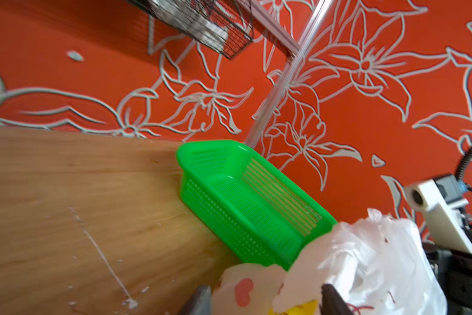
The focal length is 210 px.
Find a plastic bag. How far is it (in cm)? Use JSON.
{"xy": [352, 253], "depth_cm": 16.1}
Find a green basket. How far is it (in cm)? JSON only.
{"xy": [262, 215], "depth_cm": 54.3}
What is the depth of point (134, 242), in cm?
31.0
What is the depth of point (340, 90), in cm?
68.7
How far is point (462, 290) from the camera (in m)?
0.227
